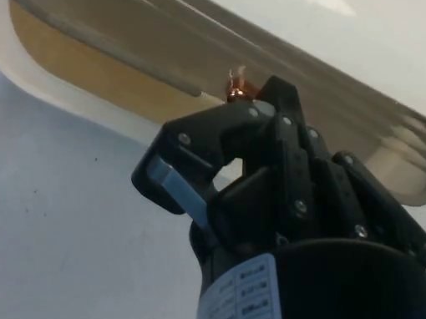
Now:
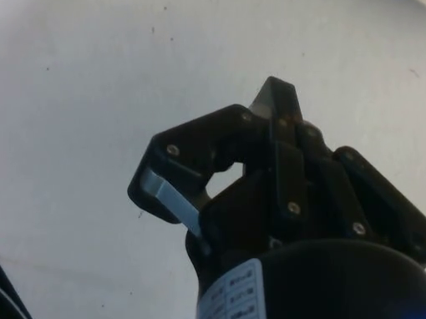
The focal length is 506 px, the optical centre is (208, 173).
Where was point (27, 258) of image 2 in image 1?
out of view
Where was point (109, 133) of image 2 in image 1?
[2, 307]
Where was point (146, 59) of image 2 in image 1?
[27, 237]
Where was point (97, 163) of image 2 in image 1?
out of view
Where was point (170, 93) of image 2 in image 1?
[54, 262]
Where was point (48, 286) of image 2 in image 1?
out of view
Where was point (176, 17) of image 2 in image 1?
[47, 200]
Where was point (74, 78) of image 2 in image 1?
out of view
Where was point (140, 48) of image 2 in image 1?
[20, 229]
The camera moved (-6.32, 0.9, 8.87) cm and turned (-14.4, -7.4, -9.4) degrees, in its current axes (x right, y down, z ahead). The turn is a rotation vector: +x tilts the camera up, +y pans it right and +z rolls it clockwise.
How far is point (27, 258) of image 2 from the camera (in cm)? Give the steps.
In image 1: out of view, so can't triangulate
Depth: about 70.2 cm
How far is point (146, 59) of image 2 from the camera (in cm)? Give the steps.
In image 1: (27, 237)
Lens distortion: small
Without the rotation = (27, 237) rotated by (14.4, 7.4, 9.4) degrees = (100, 85)
Shift in x = 100 - 146 = -46 px
Pixels from centre = 100 - 208 = -108 px
Depth = (focal length * move right - pixels from centre * move ahead) / shift = (506 * (-6.32) - (-108) * 8.87) / (-46) = (-3197.92 - (-957.96)) / (-46) = -2239.96 / (-46) = 48.7 cm
